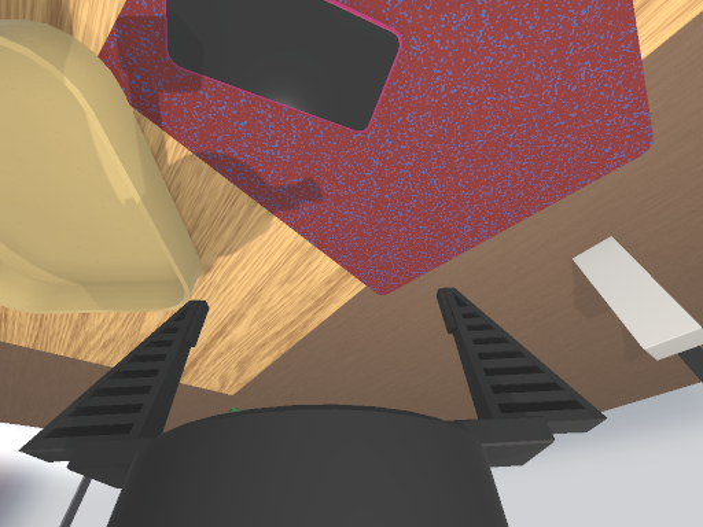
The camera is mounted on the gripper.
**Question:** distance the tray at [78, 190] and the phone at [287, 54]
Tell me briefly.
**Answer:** I'd say 22.0 cm.

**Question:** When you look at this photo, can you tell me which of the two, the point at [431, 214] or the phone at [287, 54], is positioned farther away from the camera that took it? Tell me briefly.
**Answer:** The point at [431, 214] is further.

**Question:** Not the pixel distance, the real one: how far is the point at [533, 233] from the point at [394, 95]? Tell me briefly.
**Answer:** ~159.4 cm

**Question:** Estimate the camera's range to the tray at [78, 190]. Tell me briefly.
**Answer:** The camera is 27.0 cm from the tray at [78, 190].

